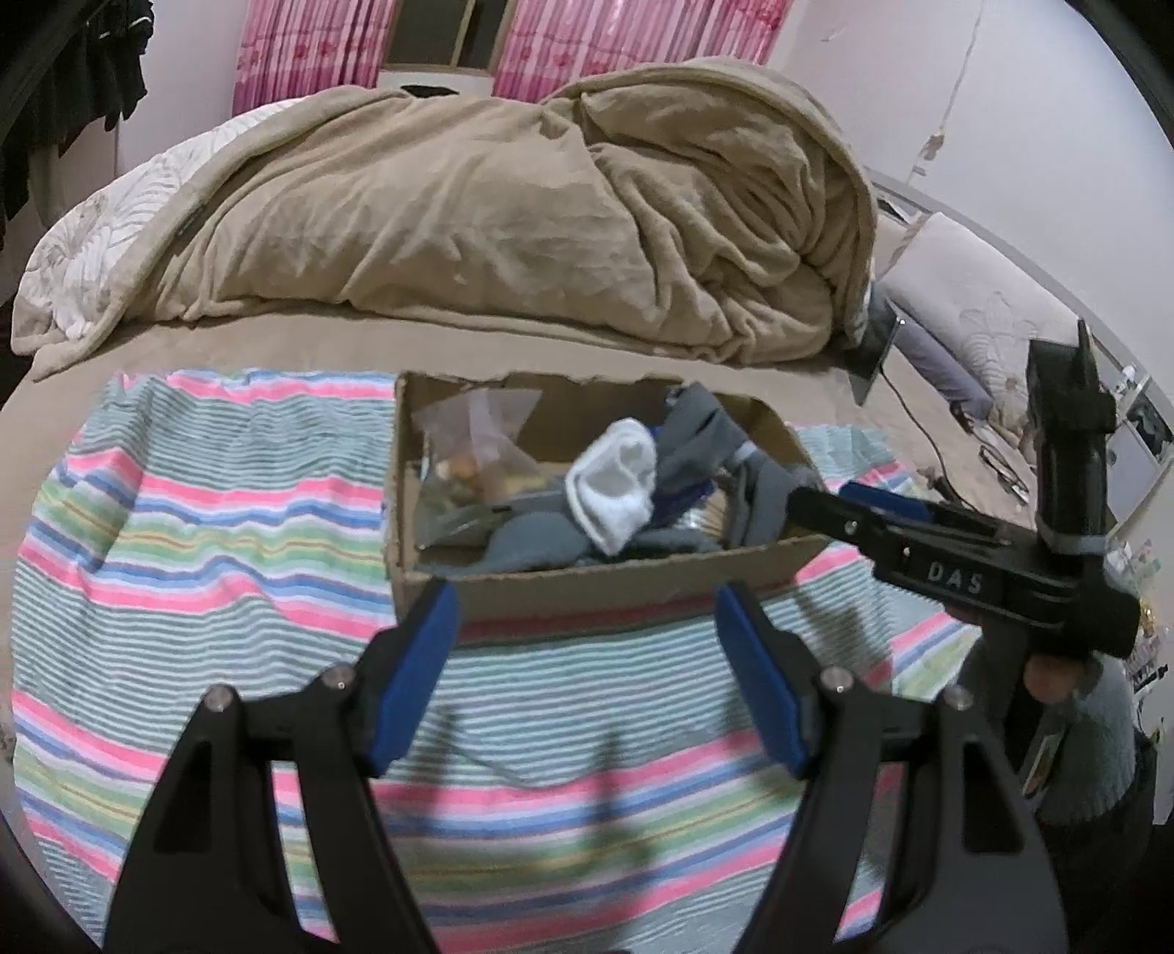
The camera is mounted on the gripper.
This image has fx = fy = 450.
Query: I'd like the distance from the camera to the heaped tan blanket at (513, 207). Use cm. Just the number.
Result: 38.7
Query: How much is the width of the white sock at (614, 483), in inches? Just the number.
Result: 1.9
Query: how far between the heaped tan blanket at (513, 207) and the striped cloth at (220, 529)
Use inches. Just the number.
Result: 15.0
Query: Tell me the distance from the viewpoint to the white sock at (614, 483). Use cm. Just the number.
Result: 19.0
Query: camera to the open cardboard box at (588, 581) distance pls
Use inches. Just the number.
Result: 7.4
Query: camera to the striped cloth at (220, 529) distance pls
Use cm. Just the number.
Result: 20.3
